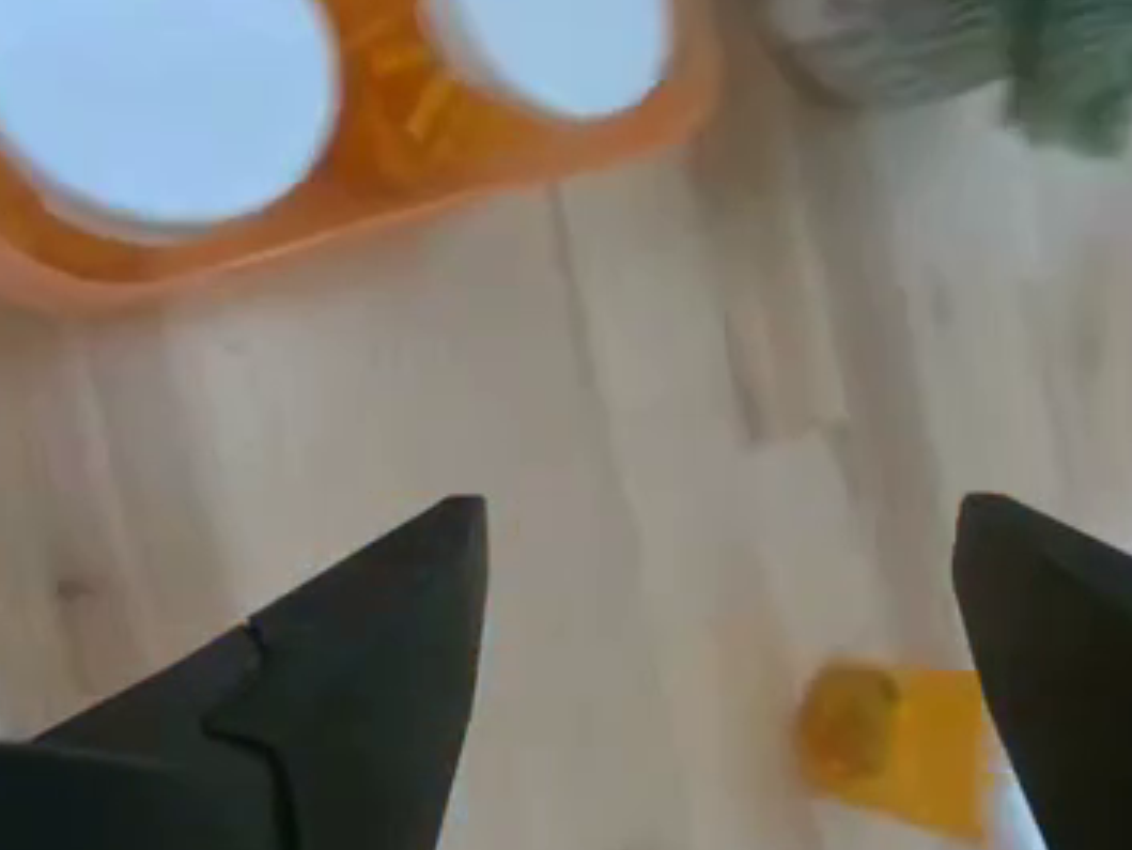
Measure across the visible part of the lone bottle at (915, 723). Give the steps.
Actual span ≈ 3.7 cm
Endpoints: (886, 812), (932, 672)
Span in the image = √((932 − 886)² + (812 − 672)²) = 147 px
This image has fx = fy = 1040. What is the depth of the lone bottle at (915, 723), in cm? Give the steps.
Depth = focal length × actual span / span in the image = 1040 × 3.7 / 147 = 26.2 cm
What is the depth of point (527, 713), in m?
0.227
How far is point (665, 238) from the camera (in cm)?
26.9
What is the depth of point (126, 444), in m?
0.184
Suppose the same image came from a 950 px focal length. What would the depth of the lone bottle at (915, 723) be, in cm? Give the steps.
Depth = focal length × actual span / span in the image = 950 × 3.7 / 147 = 23.9 cm
